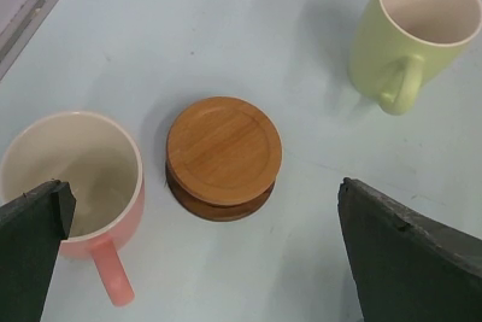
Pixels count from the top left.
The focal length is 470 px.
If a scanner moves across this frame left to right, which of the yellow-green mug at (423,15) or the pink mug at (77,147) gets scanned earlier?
The pink mug
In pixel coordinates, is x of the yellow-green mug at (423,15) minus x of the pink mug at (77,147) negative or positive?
Positive
